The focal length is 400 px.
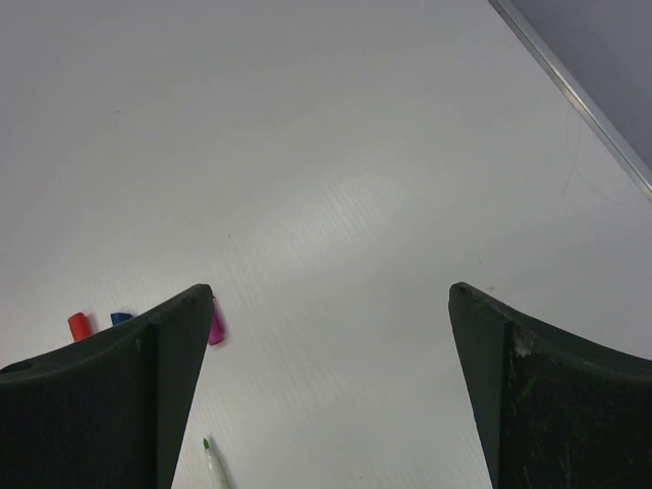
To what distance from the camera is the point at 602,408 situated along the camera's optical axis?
6.4 cm

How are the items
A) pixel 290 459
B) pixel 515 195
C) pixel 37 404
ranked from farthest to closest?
pixel 515 195 > pixel 290 459 > pixel 37 404

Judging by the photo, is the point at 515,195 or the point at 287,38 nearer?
the point at 515,195

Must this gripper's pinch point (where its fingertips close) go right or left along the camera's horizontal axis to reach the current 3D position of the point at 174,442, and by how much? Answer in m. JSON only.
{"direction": "left", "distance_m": 0.044}

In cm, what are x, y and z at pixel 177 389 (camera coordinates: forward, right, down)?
(11.6, -4.5, 4.1)

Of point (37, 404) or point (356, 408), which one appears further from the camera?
point (356, 408)

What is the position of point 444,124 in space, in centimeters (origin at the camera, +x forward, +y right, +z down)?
(32.1, 9.0, -10.1)

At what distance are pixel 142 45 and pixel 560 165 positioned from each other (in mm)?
380

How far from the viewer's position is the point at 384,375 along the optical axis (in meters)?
0.278

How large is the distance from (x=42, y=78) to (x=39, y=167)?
0.092m

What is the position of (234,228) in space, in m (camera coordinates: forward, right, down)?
(0.315, -0.077, -0.017)

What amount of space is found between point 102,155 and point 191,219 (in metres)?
0.105

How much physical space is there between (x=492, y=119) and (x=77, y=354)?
0.323m

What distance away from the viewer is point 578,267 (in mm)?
285

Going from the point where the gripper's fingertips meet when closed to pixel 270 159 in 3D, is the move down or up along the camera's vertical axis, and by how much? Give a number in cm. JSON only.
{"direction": "up", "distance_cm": 9.0}

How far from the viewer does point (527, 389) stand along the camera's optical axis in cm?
9.0

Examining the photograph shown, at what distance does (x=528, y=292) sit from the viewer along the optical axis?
0.284 meters

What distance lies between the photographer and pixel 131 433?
91mm

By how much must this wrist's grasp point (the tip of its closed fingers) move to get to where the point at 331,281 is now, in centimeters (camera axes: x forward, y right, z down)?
(14.8, 0.0, 0.8)

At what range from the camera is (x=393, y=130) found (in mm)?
324

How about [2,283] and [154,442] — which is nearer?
[154,442]

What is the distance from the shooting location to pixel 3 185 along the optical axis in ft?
1.124

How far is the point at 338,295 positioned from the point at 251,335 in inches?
2.77

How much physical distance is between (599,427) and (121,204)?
13.73 inches

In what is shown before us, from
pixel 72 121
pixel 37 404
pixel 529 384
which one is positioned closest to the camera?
pixel 37 404

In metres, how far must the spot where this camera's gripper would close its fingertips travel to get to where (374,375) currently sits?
0.151

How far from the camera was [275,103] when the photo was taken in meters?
0.340
